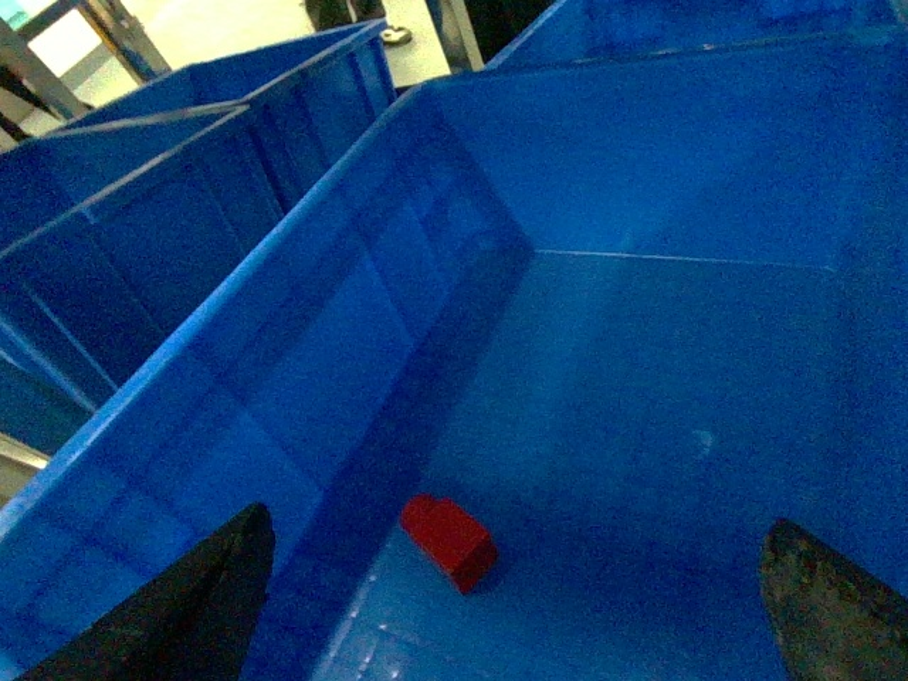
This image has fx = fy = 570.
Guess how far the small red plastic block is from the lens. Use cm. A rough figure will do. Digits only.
33
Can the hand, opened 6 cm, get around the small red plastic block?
yes
